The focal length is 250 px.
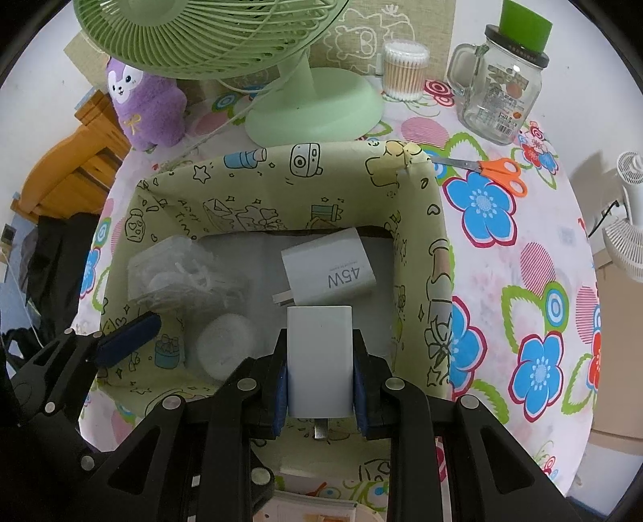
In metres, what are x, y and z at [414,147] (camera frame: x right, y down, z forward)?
(0.048, -0.064, 0.107)

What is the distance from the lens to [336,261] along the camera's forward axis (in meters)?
0.164

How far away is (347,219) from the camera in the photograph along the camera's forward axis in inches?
6.70

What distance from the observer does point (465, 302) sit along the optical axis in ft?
0.579

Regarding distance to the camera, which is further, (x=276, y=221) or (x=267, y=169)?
(x=276, y=221)

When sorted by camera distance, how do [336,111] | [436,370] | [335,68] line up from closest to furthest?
[436,370] < [336,111] < [335,68]

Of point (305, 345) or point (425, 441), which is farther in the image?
point (305, 345)

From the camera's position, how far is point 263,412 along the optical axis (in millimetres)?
68

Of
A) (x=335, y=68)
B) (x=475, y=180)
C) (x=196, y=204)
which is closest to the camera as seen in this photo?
(x=196, y=204)

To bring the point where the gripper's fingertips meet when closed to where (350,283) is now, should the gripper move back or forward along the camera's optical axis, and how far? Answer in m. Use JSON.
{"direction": "forward", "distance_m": 0.031}

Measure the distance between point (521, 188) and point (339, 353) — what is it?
269 millimetres

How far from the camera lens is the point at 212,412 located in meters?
0.061

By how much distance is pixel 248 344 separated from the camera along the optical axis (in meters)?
0.166

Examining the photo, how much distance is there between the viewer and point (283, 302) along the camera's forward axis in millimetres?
182

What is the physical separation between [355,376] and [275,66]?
1.318 feet

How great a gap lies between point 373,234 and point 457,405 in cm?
15.0

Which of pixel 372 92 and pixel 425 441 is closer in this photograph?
pixel 425 441

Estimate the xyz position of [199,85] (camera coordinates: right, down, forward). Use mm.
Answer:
(-200, -315, 284)

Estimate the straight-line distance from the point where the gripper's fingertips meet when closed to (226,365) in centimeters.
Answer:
8.0

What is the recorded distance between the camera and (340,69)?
0.819 ft

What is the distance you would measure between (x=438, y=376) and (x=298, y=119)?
267mm

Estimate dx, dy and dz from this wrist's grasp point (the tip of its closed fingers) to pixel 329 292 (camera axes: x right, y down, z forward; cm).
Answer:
(0.5, -2.5, 3.2)

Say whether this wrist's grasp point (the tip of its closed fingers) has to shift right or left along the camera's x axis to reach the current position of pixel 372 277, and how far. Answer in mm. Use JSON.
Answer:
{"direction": "right", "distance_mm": 33}

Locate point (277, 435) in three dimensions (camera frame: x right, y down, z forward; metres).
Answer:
(-0.013, 0.051, 0.066)

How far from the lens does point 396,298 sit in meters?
0.148

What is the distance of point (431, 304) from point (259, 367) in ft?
0.242

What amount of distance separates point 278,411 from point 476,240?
207 millimetres
